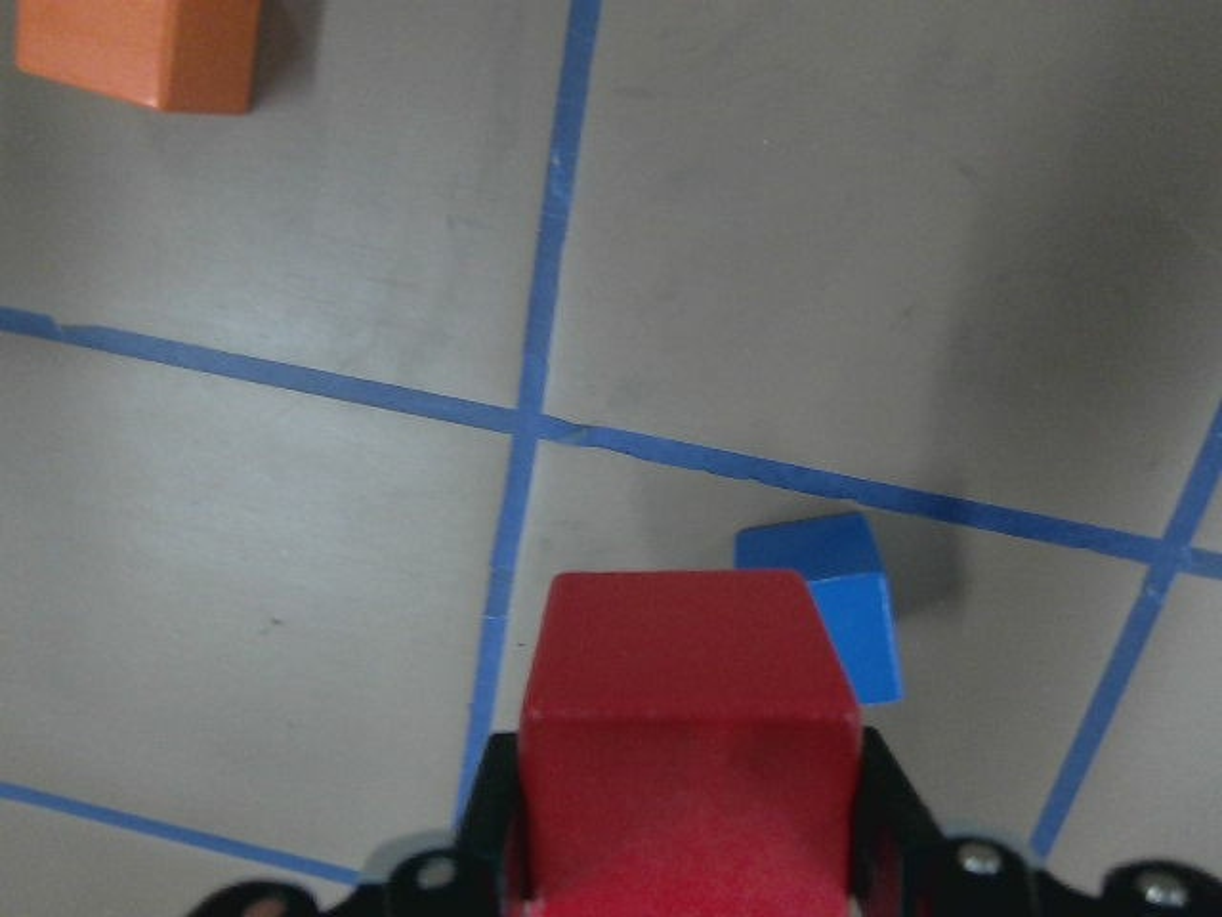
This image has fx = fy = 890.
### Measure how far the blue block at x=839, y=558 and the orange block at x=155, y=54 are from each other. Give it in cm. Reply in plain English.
The distance of the blue block at x=839, y=558 from the orange block at x=155, y=54 is about 26.0 cm.

